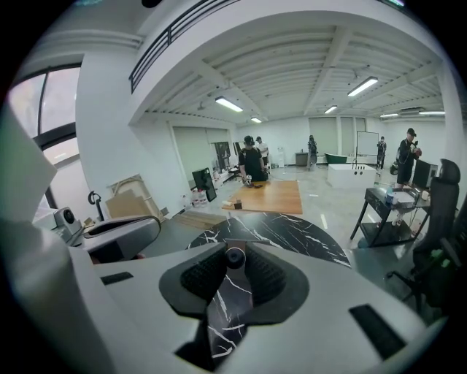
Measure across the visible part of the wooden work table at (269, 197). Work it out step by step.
Actual span ≈ 103.9 cm
Endpoints: (230, 197), (300, 197)
Span in the image = 300 − 230 = 70 px
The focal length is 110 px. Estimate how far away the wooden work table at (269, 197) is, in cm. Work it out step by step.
Depth = focal length × actual span / span in the image = 110 × 103.9 / 70 = 163.3 cm
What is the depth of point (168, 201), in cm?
288.7
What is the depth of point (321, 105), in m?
3.38
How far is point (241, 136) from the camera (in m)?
6.15
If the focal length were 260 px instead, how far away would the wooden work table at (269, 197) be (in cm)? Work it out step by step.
Depth = focal length × actual span / span in the image = 260 × 103.9 / 70 = 385.9 cm
